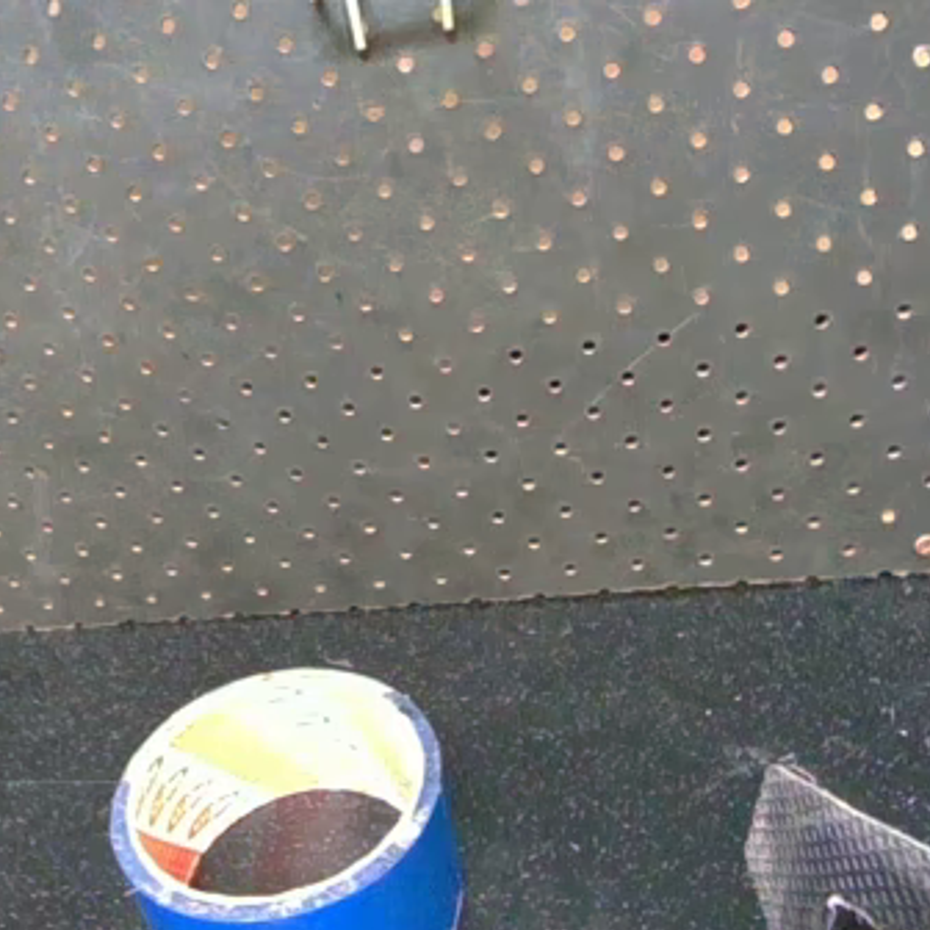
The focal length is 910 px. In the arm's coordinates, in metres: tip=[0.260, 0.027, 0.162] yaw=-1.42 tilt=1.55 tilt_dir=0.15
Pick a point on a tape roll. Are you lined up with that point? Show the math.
Tape roll: pixel (286, 828)
Going straight down, the gripper lands: below the image
Offset right in the image ~ -0.047 m
Offset up in the image ~ 0.134 m
Image right, in the arm's axes = (cos(yaw), sin(yaw)) = (cos(-1.42), sin(-1.42)) = (0.150, -0.989)
Image up, in the arm's axes = (-sin(yaw), cos(yaw)) = (0.989, 0.150)
Move = offset right * image right + offset up * image up = -0.047 * (0.150, -0.989) + 0.134 * (0.989, 0.150) = (0.125, 0.067) m
Target = tip + move = (0.260, 0.027) + (0.125, 0.067) = (0.385, 0.094) m
Distance to move = sqrt(0.125**2 + 0.067**2) = 0.142 m
Lined up (within 0.02 m)? 0.142 >= 0.02, so no
